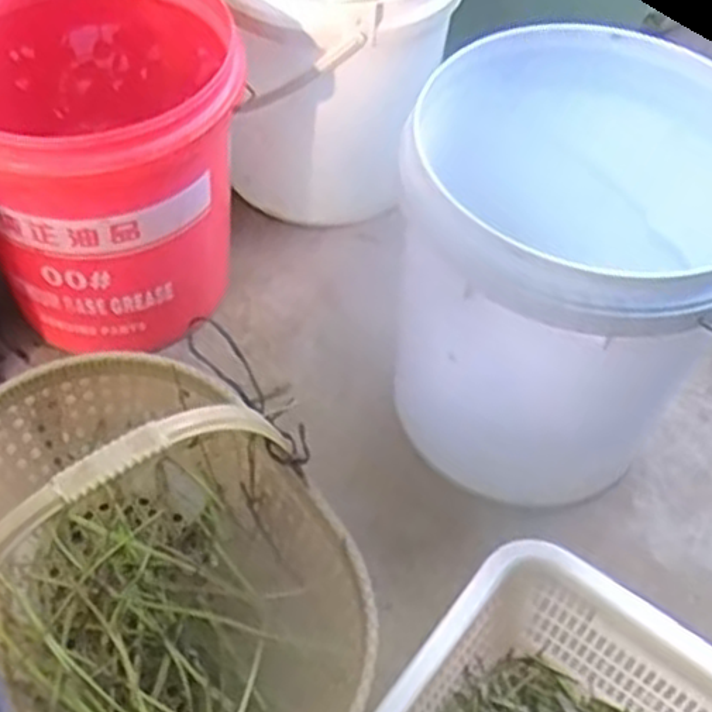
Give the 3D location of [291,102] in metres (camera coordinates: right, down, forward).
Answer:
(-0.071, -0.277, 1.028)

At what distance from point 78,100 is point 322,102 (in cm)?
121.1

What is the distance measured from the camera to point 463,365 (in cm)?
82.8

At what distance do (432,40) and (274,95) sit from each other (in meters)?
0.188

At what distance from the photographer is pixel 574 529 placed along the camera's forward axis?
3.195ft

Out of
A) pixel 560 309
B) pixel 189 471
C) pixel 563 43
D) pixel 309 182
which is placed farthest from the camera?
pixel 309 182

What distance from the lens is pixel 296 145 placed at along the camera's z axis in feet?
3.545

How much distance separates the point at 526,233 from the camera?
97.0 centimetres

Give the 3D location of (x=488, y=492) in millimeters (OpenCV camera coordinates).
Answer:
(127, 131, 939)

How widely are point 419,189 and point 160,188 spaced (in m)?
0.255

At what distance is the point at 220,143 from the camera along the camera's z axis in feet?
2.937

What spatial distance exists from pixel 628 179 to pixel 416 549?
1.360 ft

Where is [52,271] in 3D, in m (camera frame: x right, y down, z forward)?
(-0.299, -0.083, 0.931)

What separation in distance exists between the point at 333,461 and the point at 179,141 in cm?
36.8

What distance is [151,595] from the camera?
831mm

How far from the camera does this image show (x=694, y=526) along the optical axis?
3.203ft

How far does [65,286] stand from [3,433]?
159mm

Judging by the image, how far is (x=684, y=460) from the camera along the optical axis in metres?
1.020

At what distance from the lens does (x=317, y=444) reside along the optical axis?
1.006 meters

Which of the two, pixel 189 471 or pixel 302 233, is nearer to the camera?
pixel 189 471

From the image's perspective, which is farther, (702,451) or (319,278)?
(319,278)

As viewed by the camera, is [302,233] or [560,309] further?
[302,233]

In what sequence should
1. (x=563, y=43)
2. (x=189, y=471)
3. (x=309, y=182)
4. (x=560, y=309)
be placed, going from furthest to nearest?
(x=309, y=182)
(x=189, y=471)
(x=563, y=43)
(x=560, y=309)
